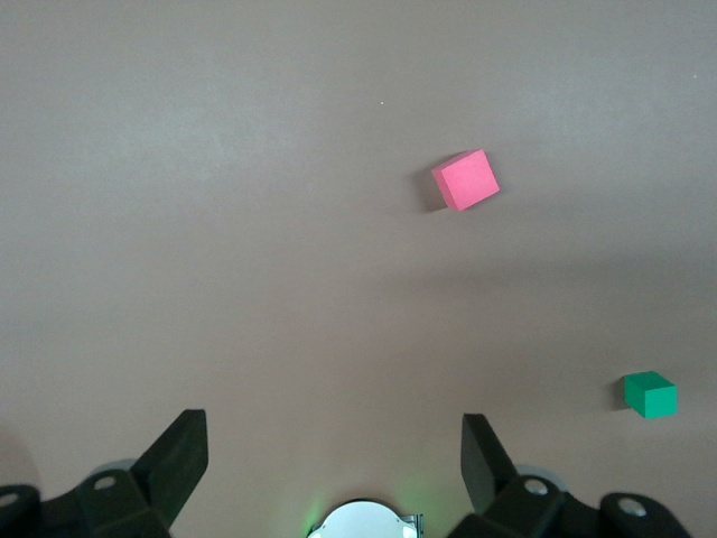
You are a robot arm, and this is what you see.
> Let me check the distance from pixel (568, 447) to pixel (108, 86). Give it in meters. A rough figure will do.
0.89 meters
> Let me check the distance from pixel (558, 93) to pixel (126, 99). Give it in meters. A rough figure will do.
0.58 meters
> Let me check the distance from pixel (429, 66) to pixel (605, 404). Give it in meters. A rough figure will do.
0.60 meters
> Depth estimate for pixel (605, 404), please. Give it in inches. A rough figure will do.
28 inches
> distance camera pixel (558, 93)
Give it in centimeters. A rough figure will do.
59 centimeters
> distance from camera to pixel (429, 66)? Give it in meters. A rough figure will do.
0.58 meters
